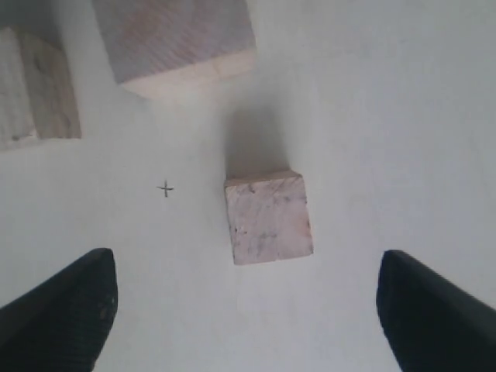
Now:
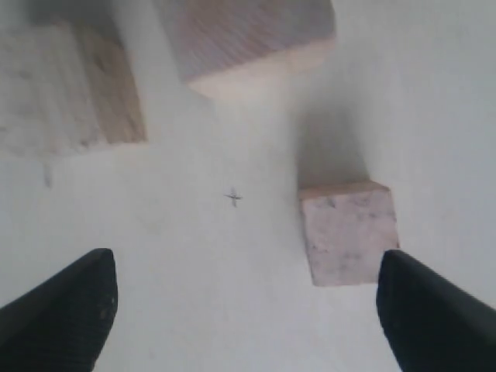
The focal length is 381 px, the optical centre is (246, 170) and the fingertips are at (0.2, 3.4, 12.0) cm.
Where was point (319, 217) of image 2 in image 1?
[240, 202]
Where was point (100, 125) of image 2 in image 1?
[34, 122]
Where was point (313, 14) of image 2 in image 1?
[235, 28]
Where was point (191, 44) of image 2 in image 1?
[127, 50]
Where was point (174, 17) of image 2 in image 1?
[112, 26]
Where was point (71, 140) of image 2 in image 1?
[4, 135]
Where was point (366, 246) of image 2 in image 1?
[281, 226]
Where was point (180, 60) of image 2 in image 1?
[115, 64]
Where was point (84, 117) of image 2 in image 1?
[19, 114]
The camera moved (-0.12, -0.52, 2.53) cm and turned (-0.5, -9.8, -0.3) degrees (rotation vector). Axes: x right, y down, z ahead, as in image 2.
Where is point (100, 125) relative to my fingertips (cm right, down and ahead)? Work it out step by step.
Same point in image 1: (34, 122)
Lens distortion: small, but the parallax is too slight for a reliable depth
Depth by eye ≈ 16.3 cm
Right of the camera = (x - centre x) * depth / focal length = (100 - 246) * 16.3 / 381 = -6.2 cm
Down from the camera = (y - centre y) * depth / focal length = (125 - 170) * 16.3 / 381 = -1.9 cm
From the fingertips = (right, down, depth) - fingertips = (-6.2, -1.9, 16.3) - (0.2, 3.4, 12.0) = (-6.4, -5.3, 4.3) cm
Between the fingers? no
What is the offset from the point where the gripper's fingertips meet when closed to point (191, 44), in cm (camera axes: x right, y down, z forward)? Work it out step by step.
Same point in image 1: (127, 50)
Lens distortion: small
With the camera's turn undone = (127, 50) rotated by (0.5, 9.8, 0.3) degrees = (196, 50)
Disparity in y = 50 - 44 = 6 px, too small to triangulate
Depth by eye ≈ 14.5 cm
Right of the camera = (x - centre x) * depth / focal length = (191 - 246) * 14.5 / 381 = -2.1 cm
Down from the camera = (y - centre y) * depth / focal length = (44 - 170) * 14.5 / 381 = -4.8 cm
From the fingertips = (right, down, depth) - fingertips = (-2.1, -4.8, 14.5) - (0.2, 3.4, 12.0) = (-2.3, -8.2, 2.5) cm
Between the fingers? no
